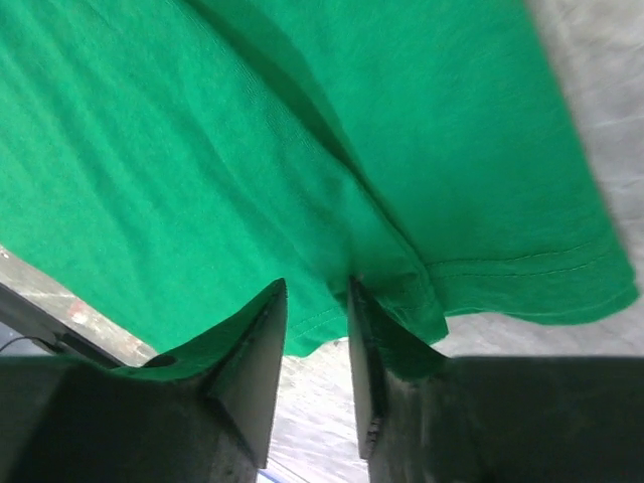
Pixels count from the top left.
What's the straight-line gap from fingertip to the stitched hem seen at 332,322? No need to be exact. Answer: Distance is 4 centimetres.
